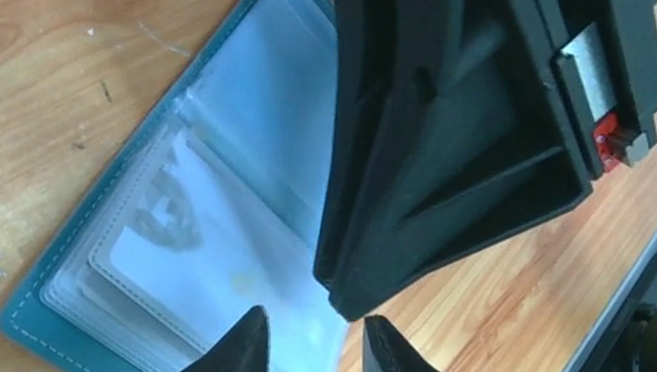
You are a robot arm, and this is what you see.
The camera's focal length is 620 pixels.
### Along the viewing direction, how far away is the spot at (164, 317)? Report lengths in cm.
The depth is 17.2 cm.

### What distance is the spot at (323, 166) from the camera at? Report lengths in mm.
225 mm from the camera.

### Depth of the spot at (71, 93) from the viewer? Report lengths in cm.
About 17.8 cm.

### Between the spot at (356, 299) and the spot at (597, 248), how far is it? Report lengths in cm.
Close to 25.5 cm.

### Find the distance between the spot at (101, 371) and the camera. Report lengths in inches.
About 6.7 in.

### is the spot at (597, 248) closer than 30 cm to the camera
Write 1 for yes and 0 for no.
0

